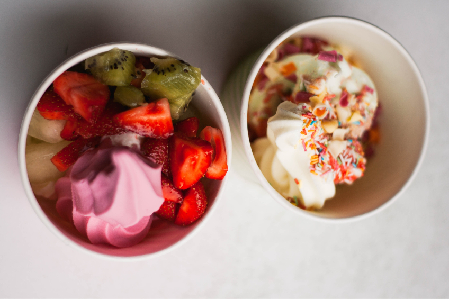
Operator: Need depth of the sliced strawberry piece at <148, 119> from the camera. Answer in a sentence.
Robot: The camera's distance to the sliced strawberry piece at <148, 119> comes out to 0.177 m.
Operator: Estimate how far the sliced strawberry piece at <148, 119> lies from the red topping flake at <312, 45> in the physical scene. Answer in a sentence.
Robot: The distance from the red topping flake at <312, 45> to the sliced strawberry piece at <148, 119> is 0.107 m.
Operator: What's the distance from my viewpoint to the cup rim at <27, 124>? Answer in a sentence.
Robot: Measured from the camera, the cup rim at <27, 124> is 0.161 m away.
